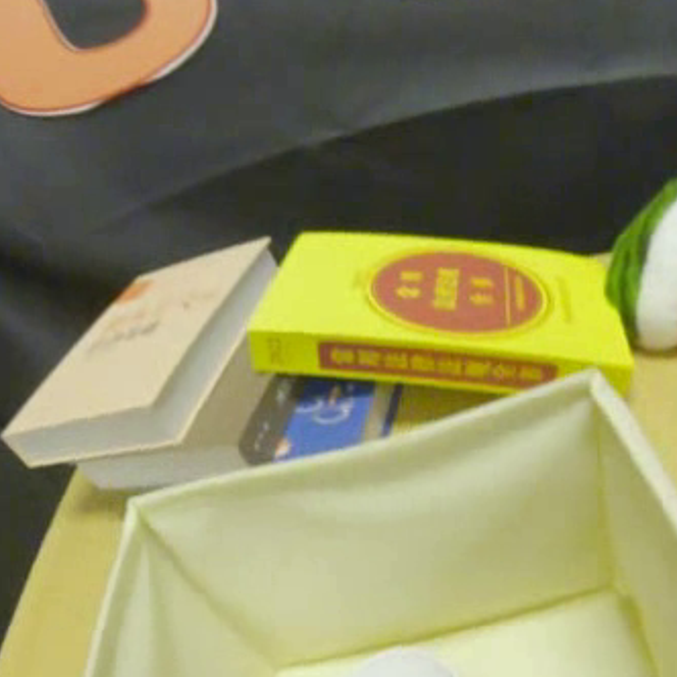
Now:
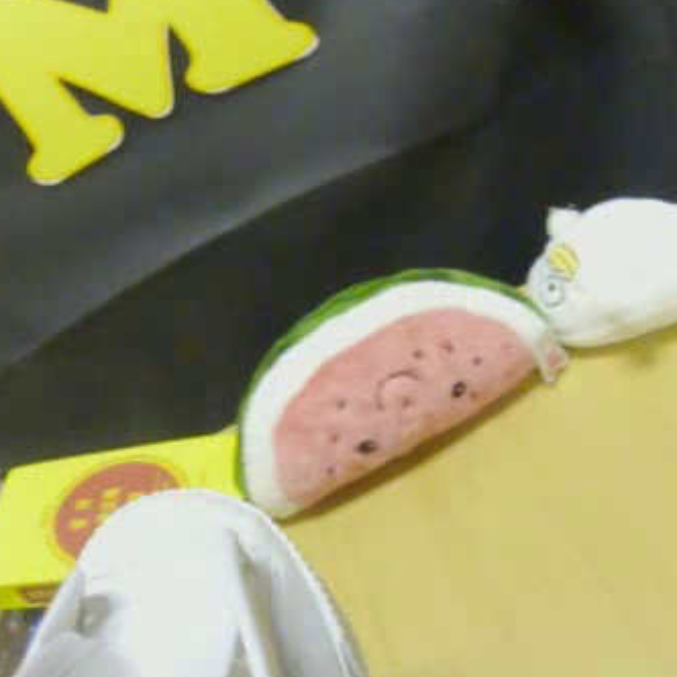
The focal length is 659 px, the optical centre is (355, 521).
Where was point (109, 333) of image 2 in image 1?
[437, 143]
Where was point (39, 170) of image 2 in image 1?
out of view
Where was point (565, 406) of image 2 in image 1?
out of view
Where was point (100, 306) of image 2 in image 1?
[437, 114]
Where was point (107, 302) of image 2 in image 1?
[445, 112]
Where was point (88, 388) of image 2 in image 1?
[391, 195]
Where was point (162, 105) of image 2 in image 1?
out of view
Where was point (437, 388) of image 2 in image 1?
out of view
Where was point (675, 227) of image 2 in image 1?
out of view
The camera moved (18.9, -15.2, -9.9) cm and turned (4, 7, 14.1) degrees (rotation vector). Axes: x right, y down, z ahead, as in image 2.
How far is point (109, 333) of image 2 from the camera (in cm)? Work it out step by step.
Match in image 1: (437, 143)
Lens distortion: too large to triangulate
Depth by eye ≈ 68.5 cm
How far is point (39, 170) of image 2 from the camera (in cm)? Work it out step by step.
Match in image 1: out of view, so can't triangulate
Depth by eye ≈ 53.9 cm
